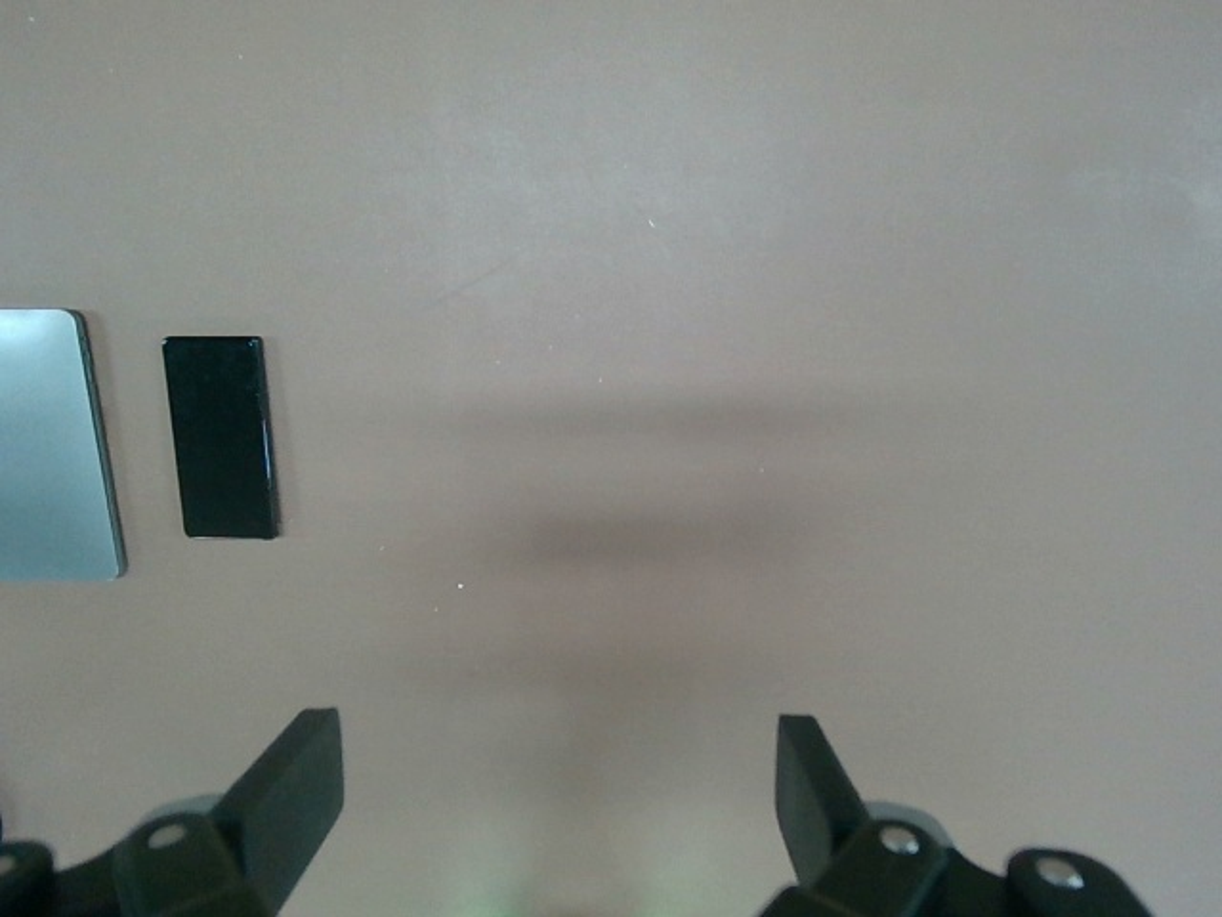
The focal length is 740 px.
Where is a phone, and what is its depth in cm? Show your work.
Position in the image: (214, 373)
Edge pixels: (211, 336), (232, 538)
Size in pixels = sqrt((232 - 211)^2 + (538 - 336)^2) = 203 px
Real size ≈ 15.7 cm
Distance from the camera = focal length * real size / size in pixels = 740 * 15.7 / 203 = 57.2 cm
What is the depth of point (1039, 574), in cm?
59.2
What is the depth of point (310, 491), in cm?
57.7
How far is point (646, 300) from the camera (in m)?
0.543
